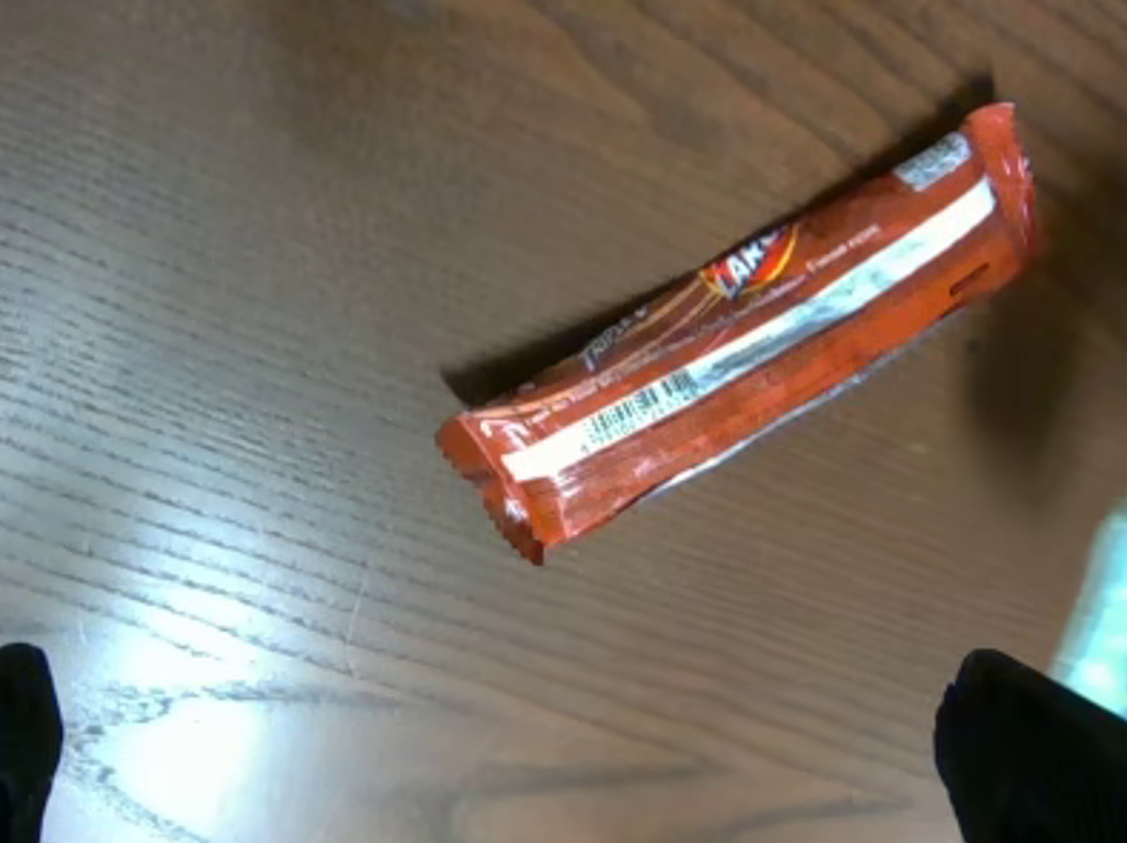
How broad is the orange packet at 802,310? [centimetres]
4.6 centimetres
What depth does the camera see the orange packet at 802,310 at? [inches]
9.7 inches
